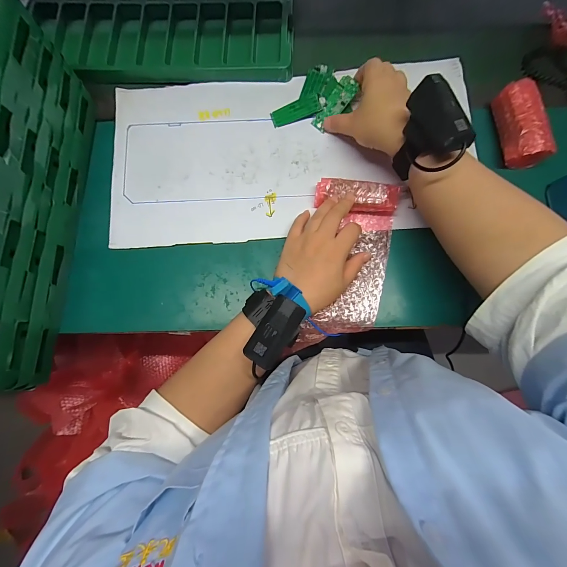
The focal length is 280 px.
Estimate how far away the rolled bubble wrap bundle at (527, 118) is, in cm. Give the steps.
Endpoints: (512, 81), (533, 165)
Actual size ~ 11.4 cm
Size in pixels = sqrt((533 - 512)**2 + (165 - 81)**2) = 87 px
Depth = focal length * actual size / size in pixels = 280 * 11.4 / 87 = 36.7 cm
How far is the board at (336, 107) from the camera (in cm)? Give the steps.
Endpoints: (354, 78), (319, 130)
Actual size ~ 8.5 cm
Size in pixels = sqrt((354 - 319)**2 + (130 - 78)**2) = 63 px
Depth = focal length * actual size / size in pixels = 280 * 8.5 / 63 = 37.8 cm
